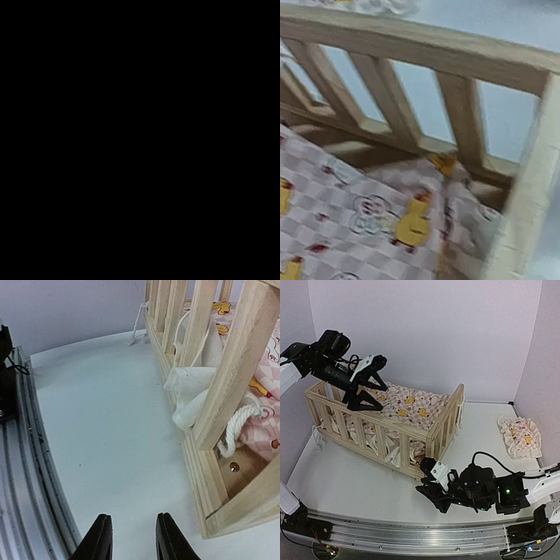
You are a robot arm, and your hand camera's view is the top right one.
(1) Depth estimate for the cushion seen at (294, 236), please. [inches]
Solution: approx. 13.0 in
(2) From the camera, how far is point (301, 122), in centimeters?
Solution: approx. 44.3 cm
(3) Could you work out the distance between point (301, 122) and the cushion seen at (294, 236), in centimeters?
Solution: approx. 15.9 cm
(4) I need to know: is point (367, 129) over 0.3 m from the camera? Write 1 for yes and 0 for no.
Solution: 1
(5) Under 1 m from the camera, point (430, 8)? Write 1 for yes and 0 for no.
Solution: 1
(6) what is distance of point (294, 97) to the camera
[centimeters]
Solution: approx. 41.4 cm
